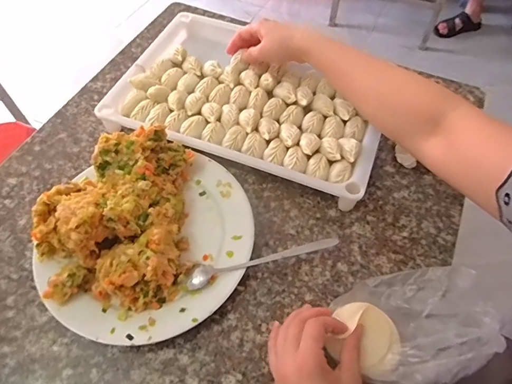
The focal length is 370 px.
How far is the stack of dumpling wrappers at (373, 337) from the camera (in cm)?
36.6
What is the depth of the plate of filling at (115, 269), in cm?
42.2
